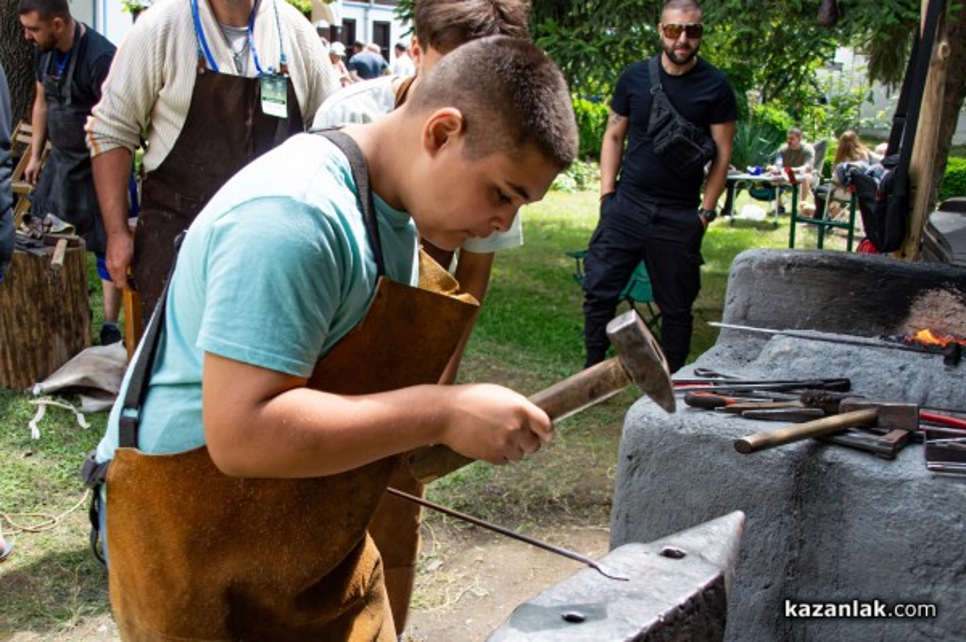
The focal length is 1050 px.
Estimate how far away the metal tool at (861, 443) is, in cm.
259.4
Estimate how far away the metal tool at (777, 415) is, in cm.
275.8
